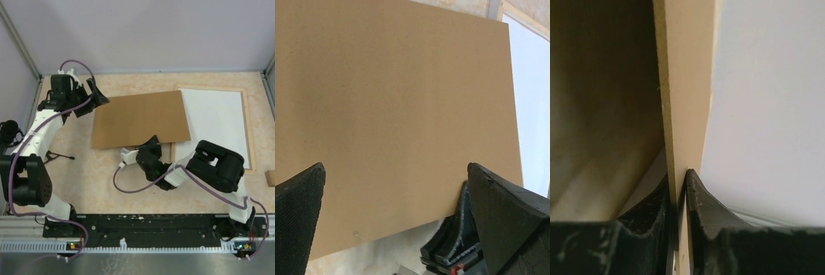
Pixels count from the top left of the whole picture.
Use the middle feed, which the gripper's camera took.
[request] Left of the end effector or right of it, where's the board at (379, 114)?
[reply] Left, that's it.
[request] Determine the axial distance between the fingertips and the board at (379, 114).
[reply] Approx. 13.7cm.
